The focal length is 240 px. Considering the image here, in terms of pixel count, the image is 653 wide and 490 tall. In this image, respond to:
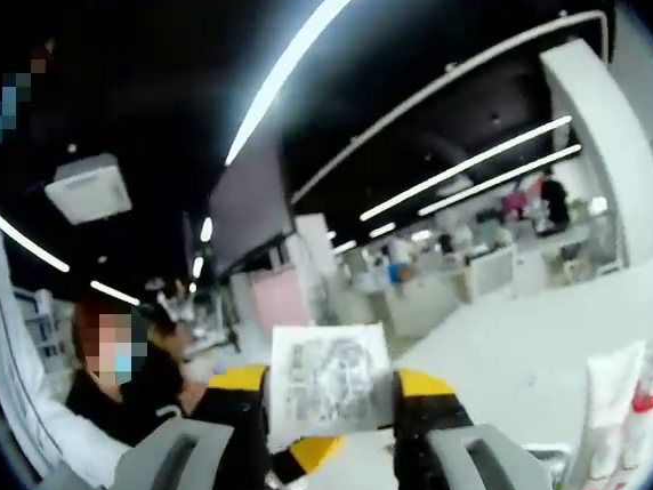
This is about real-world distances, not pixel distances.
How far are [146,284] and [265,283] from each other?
4345 mm

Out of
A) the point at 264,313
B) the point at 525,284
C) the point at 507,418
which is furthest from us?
the point at 525,284

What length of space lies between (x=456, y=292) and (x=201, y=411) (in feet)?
8.86

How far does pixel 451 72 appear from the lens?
190.7cm

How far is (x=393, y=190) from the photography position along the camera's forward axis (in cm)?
508.8

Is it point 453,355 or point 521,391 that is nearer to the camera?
point 521,391

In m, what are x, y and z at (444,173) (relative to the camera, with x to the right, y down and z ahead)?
(2.523, -1.580, 4.631)

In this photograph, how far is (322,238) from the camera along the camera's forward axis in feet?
16.16

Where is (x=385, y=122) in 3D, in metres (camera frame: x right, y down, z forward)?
(0.759, -1.617, 2.843)

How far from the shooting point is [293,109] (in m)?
2.43

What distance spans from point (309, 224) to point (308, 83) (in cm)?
309.4

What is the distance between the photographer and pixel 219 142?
242.6 cm

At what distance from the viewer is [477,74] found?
1932 millimetres

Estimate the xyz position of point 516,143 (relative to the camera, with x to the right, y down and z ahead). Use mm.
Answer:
(3752, -2106, 3421)

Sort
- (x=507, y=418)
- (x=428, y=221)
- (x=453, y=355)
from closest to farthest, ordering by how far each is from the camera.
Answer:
1. (x=507, y=418)
2. (x=453, y=355)
3. (x=428, y=221)

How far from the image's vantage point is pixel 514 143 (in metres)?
3.41

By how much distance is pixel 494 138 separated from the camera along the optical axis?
3.43 meters

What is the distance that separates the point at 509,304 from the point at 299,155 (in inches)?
127.47

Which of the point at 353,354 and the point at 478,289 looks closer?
the point at 353,354

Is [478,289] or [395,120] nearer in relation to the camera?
[478,289]

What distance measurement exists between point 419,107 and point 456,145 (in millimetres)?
1493

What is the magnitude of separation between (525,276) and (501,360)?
1.78 metres

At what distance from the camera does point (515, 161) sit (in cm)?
404.9
